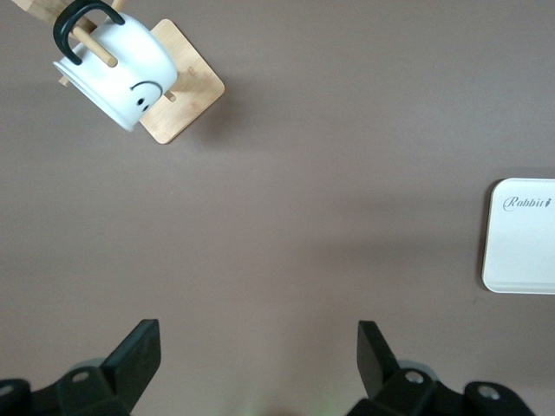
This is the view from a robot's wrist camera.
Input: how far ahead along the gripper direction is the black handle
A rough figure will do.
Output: 14 centimetres
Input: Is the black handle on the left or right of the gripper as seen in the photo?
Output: left
